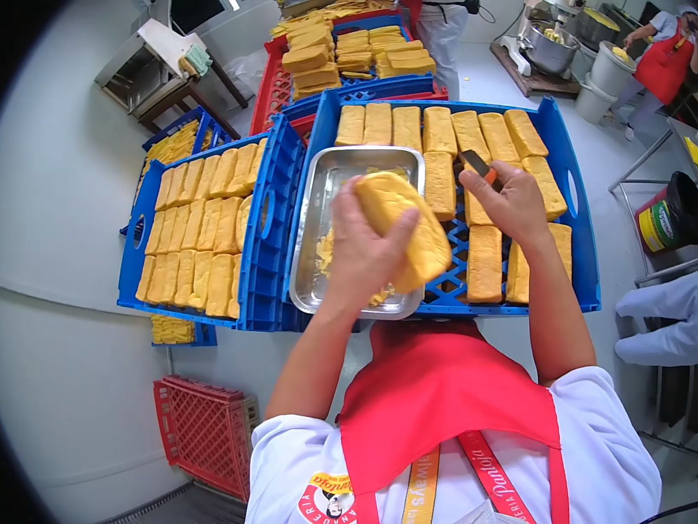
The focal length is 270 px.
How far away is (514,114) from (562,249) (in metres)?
0.329

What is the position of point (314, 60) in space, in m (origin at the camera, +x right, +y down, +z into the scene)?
(-0.123, -0.597, 0.629)

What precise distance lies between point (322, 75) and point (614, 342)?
203.4cm

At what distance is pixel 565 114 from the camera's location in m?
1.566

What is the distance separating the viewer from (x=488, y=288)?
15.49 inches

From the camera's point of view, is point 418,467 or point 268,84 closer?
point 418,467

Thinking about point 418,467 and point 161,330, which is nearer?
point 418,467

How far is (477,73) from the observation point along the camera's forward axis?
1.577 meters

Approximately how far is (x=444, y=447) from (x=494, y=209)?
0.263 metres

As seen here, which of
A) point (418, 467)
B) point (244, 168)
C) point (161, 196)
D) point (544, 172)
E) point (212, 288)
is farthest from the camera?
point (161, 196)

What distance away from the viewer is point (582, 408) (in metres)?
0.169

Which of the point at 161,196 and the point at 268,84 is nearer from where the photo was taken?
the point at 161,196

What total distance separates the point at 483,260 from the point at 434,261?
0.185m

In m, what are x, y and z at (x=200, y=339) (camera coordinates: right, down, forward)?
(-0.918, 0.456, 1.405)

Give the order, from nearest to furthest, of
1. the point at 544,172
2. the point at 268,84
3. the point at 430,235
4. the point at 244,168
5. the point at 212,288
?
the point at 430,235
the point at 544,172
the point at 212,288
the point at 244,168
the point at 268,84

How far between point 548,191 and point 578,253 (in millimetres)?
141

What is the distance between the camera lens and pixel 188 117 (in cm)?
149.9

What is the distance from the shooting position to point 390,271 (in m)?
0.278

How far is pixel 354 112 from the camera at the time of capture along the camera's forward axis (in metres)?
0.560

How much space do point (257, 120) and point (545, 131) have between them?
0.918 m

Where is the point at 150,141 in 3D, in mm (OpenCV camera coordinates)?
(-1554, -910, 1471)

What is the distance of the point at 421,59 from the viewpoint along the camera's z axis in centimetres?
64.8

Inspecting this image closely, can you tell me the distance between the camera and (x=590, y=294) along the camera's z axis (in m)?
0.308
